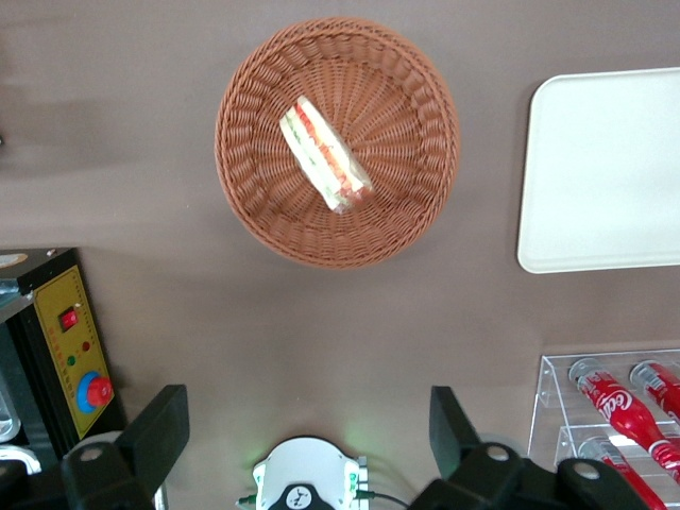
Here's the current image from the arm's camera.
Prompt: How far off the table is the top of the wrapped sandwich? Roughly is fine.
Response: Around 13 centimeters

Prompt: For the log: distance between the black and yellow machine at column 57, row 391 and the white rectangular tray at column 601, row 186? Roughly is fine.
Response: Around 78 centimeters

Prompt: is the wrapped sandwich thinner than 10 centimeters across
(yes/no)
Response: Yes

